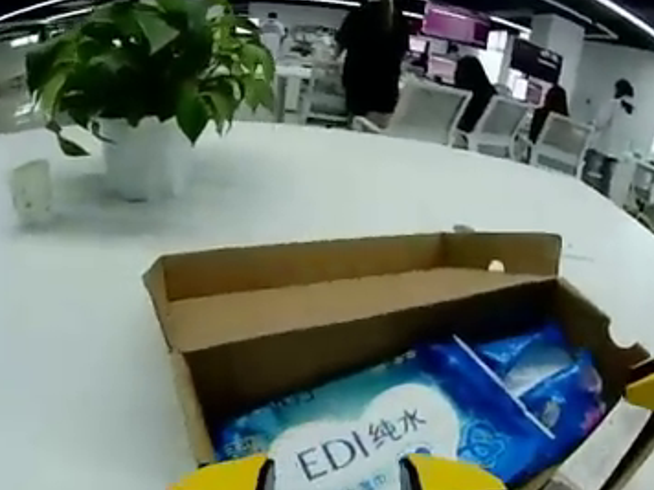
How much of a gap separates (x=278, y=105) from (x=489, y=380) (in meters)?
3.183

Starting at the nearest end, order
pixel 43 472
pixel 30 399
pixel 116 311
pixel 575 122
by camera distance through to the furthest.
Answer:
1. pixel 43 472
2. pixel 30 399
3. pixel 116 311
4. pixel 575 122

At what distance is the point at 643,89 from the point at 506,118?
4.060 meters

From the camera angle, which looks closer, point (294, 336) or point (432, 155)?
point (294, 336)

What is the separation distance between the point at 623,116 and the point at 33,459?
165.33 inches

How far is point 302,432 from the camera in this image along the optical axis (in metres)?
0.194

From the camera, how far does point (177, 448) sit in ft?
0.687

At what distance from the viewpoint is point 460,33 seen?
295.9 cm

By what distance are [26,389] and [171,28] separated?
371 mm

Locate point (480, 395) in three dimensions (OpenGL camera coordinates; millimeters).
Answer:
(92, -88, -206)

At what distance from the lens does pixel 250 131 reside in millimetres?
949

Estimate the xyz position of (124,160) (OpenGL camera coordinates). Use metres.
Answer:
(-0.279, 0.123, -0.478)

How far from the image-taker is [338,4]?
5.659 m

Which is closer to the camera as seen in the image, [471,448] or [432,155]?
[471,448]

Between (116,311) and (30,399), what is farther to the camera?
(116,311)

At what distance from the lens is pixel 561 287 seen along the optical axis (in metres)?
0.274

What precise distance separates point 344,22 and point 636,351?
287.4 centimetres

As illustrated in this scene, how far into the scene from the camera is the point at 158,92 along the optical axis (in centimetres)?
40.8

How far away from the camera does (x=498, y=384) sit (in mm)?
205

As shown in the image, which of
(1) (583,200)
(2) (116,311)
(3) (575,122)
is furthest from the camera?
(3) (575,122)

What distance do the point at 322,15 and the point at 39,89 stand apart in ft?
21.500

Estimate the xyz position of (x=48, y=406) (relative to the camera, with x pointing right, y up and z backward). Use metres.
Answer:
(-0.207, -0.111, -0.213)

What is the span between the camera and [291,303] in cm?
26.1
